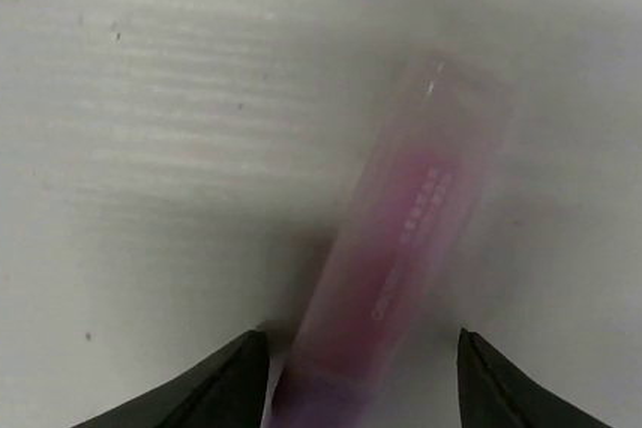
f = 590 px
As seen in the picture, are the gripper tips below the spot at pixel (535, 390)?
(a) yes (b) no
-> b
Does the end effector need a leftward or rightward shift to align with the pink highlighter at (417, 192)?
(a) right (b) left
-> a
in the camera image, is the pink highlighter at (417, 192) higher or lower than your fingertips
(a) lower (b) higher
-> b
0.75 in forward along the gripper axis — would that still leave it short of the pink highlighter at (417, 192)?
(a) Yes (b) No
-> b
